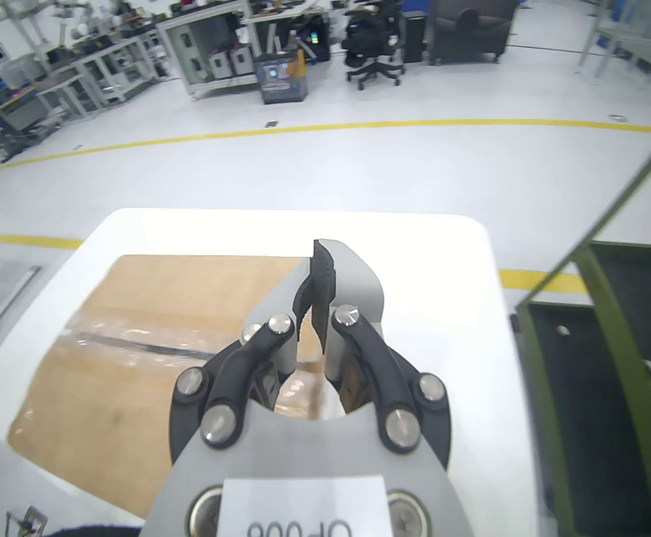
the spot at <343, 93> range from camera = 2.5 m
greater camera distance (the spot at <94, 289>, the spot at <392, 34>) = the spot at <392, 34>
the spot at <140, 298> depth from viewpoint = 0.3 m
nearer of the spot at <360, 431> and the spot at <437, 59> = the spot at <360, 431>
